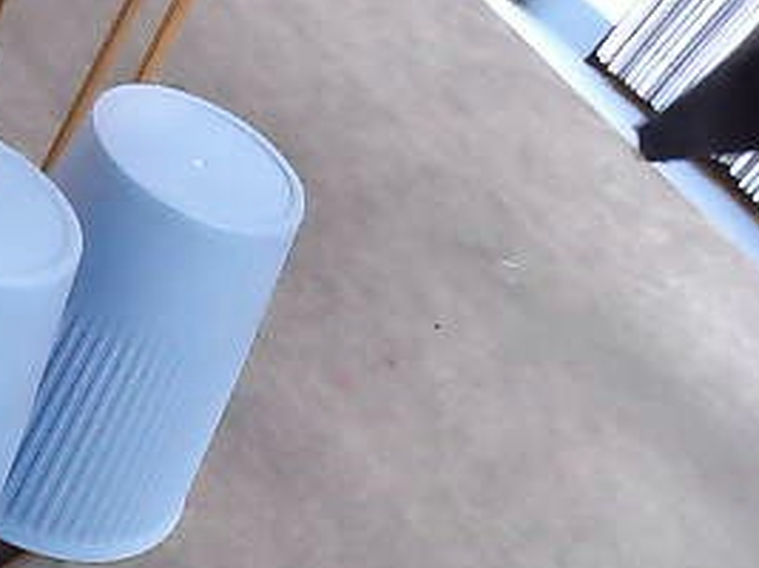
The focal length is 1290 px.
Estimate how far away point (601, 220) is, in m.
0.810
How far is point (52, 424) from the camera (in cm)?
32.0
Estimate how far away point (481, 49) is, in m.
0.877
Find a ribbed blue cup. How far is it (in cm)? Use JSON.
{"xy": [183, 197], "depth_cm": 29.8}
